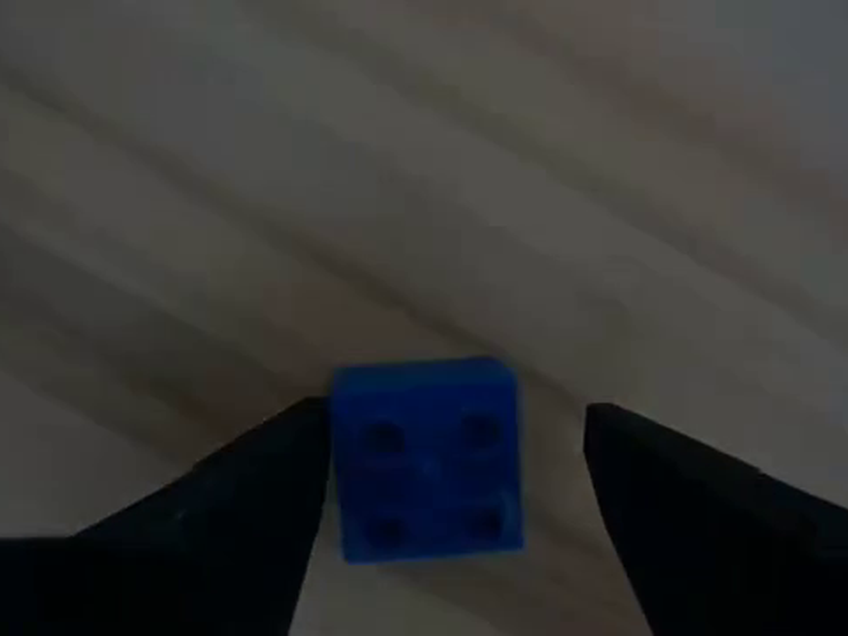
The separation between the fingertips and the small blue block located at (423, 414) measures 1.6 cm.
